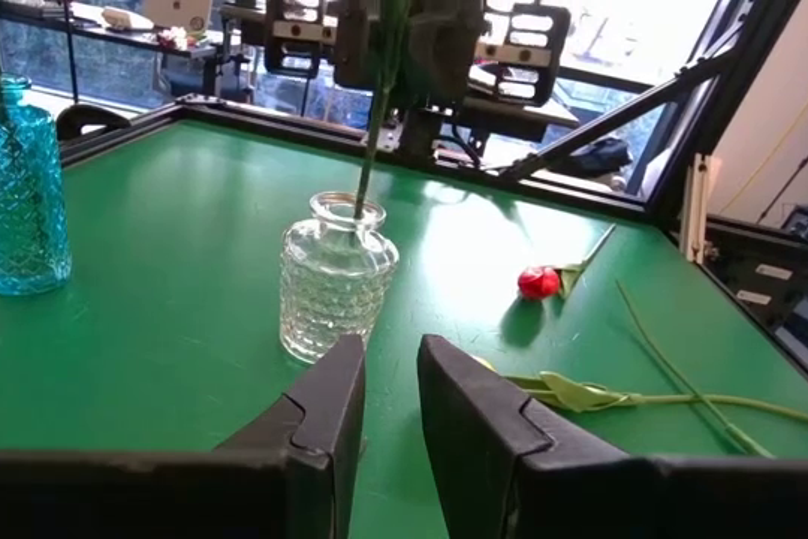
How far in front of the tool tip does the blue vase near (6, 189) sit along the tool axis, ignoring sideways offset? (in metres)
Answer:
0.198 metres forward.
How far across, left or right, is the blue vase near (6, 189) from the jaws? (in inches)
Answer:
For the blue vase near (6, 189): 8.7 inches left.
